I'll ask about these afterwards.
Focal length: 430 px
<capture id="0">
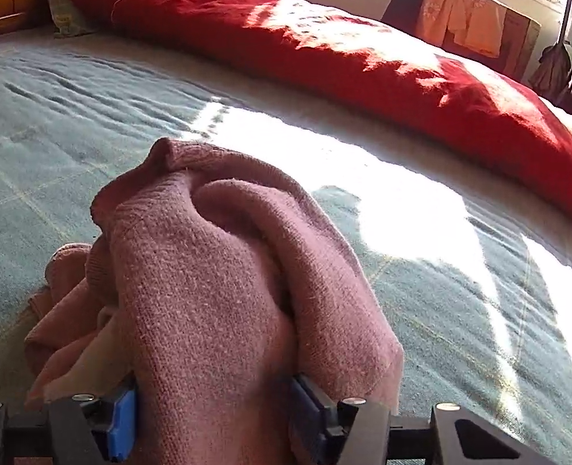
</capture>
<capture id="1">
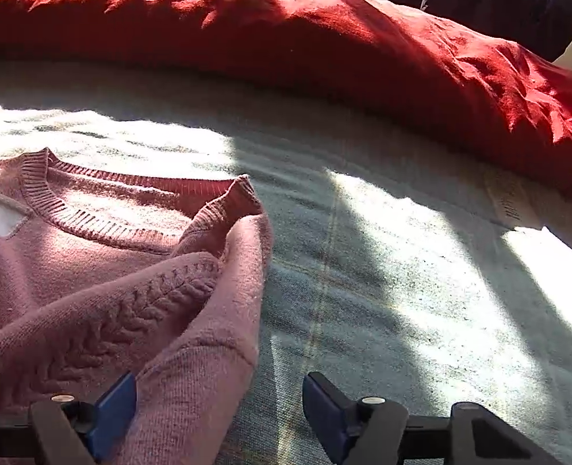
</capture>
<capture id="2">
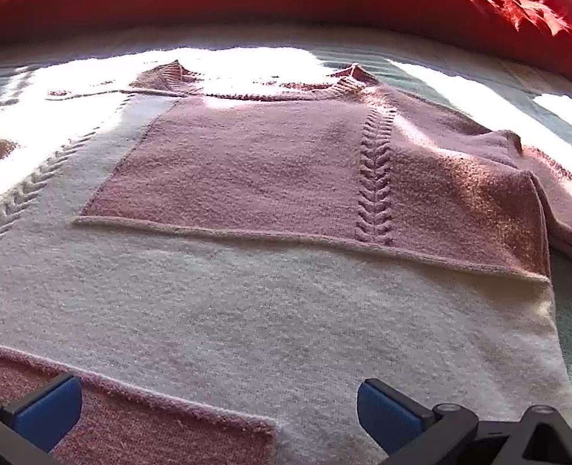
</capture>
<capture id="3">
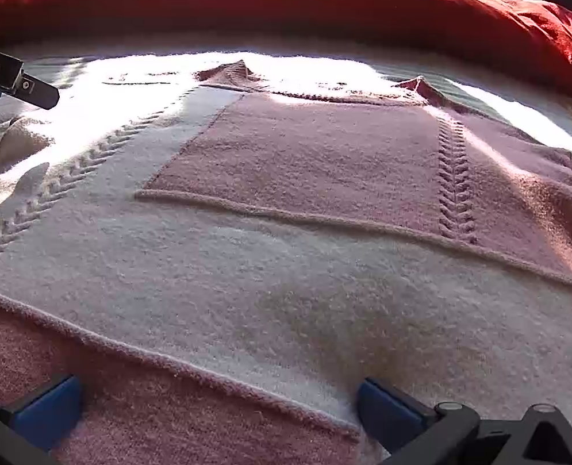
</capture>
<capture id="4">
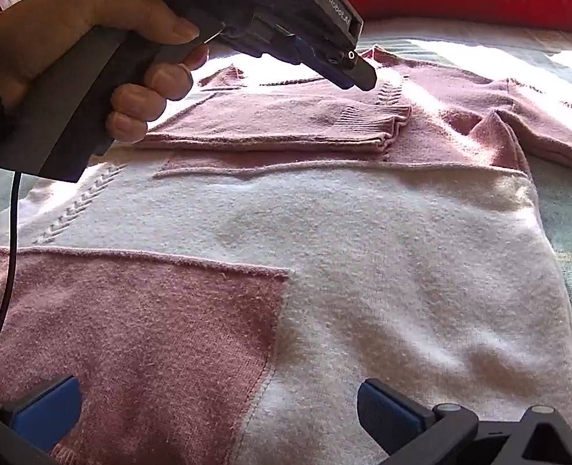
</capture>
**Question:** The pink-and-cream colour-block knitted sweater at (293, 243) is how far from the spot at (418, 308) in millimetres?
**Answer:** 79 mm

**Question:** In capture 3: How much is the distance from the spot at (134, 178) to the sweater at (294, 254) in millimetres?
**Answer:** 115 mm

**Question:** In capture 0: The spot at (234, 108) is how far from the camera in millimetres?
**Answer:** 707 mm

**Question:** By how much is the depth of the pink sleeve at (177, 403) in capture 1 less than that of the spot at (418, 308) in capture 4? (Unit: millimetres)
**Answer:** 40 mm

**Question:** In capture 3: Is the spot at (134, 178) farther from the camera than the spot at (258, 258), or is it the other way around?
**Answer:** the spot at (134, 178)

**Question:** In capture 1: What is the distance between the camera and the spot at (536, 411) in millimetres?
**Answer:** 279 mm

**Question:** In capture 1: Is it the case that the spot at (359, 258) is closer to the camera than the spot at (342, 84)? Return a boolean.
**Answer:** true

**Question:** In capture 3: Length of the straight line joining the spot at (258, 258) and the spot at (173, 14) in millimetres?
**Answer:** 666 mm

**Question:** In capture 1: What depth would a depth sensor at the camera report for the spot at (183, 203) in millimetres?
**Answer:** 344 mm

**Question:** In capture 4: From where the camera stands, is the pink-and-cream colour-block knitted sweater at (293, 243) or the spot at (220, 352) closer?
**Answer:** the spot at (220, 352)

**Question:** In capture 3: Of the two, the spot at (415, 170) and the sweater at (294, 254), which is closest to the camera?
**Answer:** the sweater at (294, 254)

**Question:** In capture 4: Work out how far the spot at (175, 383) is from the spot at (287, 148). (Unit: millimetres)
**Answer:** 200 mm

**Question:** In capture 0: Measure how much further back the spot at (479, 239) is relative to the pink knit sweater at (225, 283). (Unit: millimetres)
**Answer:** 356 mm

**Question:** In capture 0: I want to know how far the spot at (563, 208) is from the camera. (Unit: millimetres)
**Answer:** 678 mm

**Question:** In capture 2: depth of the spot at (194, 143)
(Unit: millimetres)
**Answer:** 303 mm

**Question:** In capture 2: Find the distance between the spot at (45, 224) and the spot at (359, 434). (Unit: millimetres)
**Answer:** 212 mm

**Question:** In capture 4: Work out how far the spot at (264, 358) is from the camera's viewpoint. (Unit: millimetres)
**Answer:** 191 mm

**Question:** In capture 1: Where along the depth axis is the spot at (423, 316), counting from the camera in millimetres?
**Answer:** 326 mm

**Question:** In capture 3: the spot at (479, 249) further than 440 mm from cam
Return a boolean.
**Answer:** false

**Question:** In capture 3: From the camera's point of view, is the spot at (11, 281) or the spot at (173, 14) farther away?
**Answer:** the spot at (173, 14)

